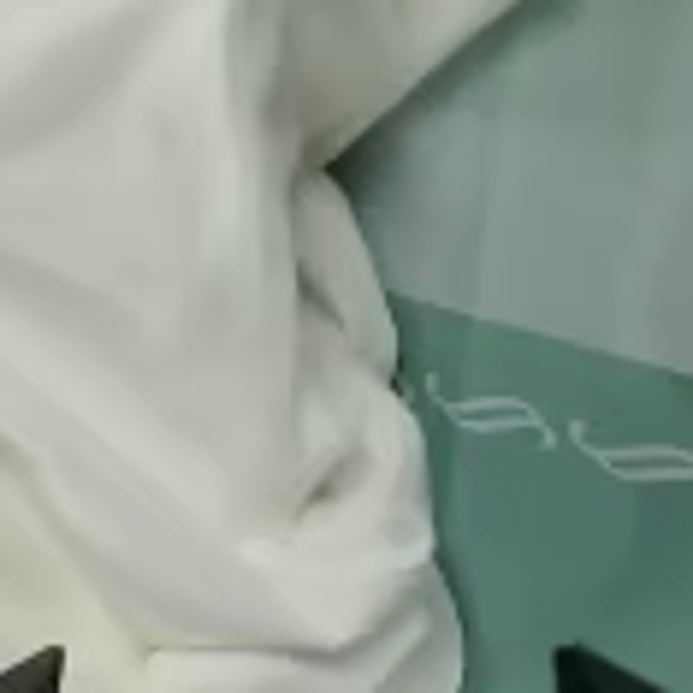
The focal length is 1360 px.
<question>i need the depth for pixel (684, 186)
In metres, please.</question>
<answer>It's roughly 0.247 metres from the lens.</answer>
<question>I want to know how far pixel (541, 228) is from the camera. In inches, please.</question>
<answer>I'd say 10.4 inches.</answer>
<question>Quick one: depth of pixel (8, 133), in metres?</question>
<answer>0.275 metres, roughly.</answer>
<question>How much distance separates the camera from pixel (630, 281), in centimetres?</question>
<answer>Looks like 25.6 centimetres.</answer>
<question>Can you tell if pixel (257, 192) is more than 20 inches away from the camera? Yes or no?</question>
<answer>no</answer>
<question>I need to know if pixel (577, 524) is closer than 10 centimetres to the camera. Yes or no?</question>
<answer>no</answer>
